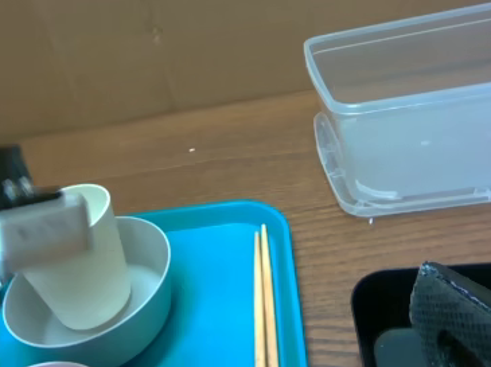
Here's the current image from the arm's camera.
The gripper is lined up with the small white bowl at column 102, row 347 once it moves 0.062 metres to the left and 0.165 metres down.
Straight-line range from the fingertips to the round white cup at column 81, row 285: 0.222 metres.
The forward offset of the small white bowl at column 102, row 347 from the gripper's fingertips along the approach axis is 0.114 metres.
